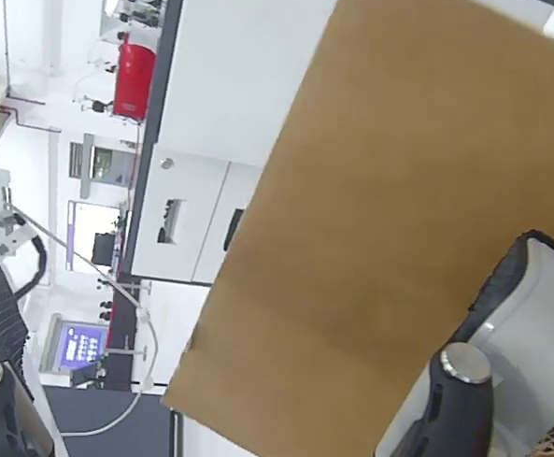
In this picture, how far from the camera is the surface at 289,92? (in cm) 66.7 centimeters.
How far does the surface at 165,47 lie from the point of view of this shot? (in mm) 592 millimeters.
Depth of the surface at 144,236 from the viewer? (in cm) 83.9 centimeters.
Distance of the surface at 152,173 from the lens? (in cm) 74.4 centimeters.
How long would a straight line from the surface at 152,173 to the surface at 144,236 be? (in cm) 15.2 centimeters.
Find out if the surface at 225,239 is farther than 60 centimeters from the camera Yes.
